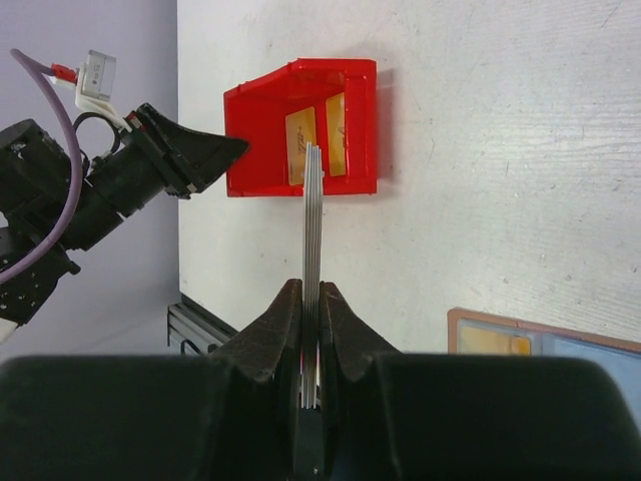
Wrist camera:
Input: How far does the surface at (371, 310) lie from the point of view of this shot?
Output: ~41.3 cm
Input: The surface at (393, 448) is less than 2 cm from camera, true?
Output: No
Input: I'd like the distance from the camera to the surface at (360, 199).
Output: ~41.2 cm
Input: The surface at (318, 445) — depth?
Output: ~49.3 cm
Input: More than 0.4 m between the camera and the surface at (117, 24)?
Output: Yes
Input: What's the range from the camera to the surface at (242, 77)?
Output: ~55.4 cm
